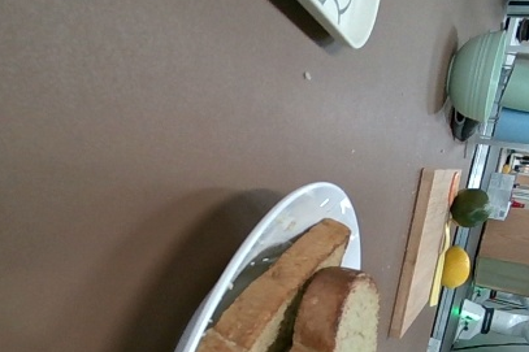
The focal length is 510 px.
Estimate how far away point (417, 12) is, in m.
0.460
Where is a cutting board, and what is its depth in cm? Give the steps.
Location: (424, 248)
Edge pixels: (403, 334), (441, 169)
Apparent size = √((441 − 403)² + (334 − 169)²) = 169 px
True size ≈ 24.2 cm
Depth = focal length × true size ÷ apparent size = 510 × 24.2 ÷ 169 = 73.0 cm
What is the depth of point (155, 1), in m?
0.160
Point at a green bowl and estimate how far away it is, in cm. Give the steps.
Location: (472, 79)
Edge pixels: (464, 116), (483, 34)
Apparent size = √((483 − 464)² + (116 − 34)²) = 84 px
True size ≈ 10.4 cm
Depth = focal length × true size ÷ apparent size = 510 × 10.4 ÷ 84 = 63.1 cm
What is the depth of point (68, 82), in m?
0.138
